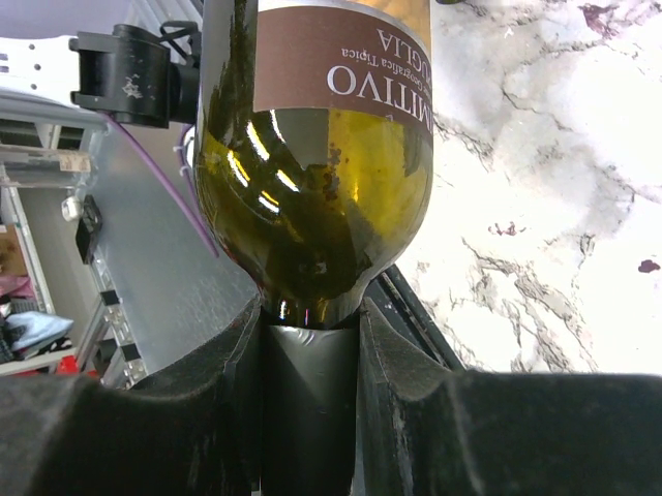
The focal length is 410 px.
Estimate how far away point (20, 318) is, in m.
1.712
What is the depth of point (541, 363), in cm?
27.3
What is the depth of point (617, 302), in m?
0.242
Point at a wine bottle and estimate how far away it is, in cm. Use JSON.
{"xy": [313, 149], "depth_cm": 9.7}
